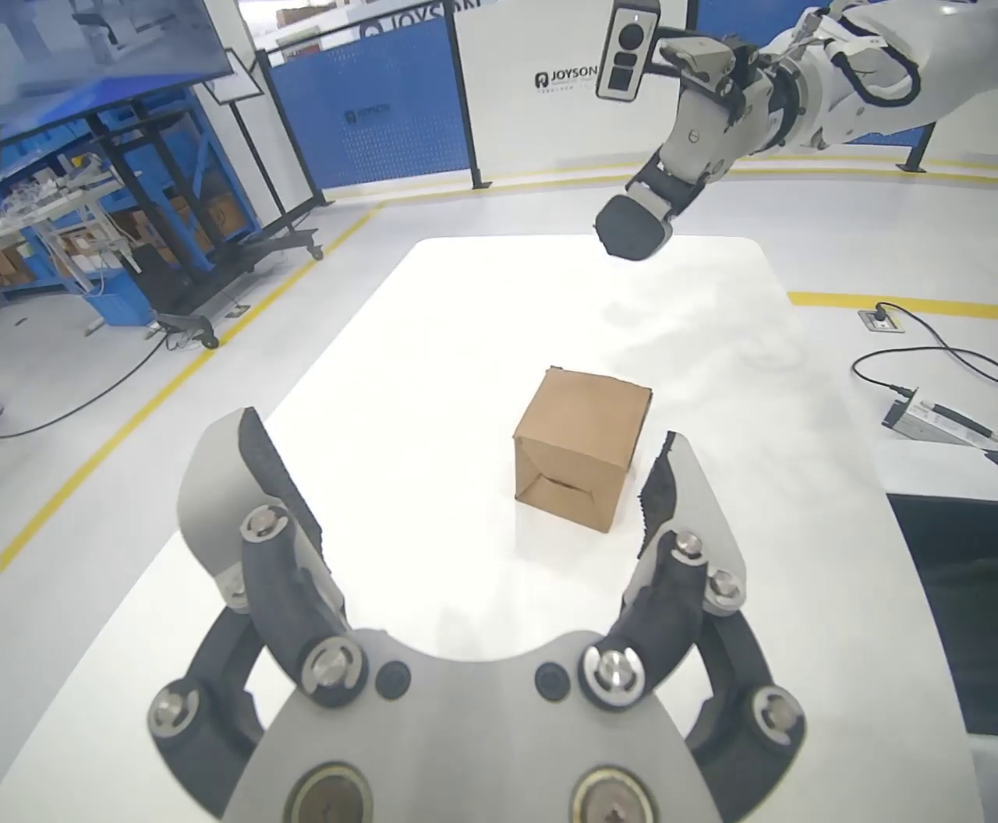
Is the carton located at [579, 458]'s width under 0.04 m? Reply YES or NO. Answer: NO
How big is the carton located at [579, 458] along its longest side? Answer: 11.3 cm
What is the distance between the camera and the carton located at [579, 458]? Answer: 24.5 cm
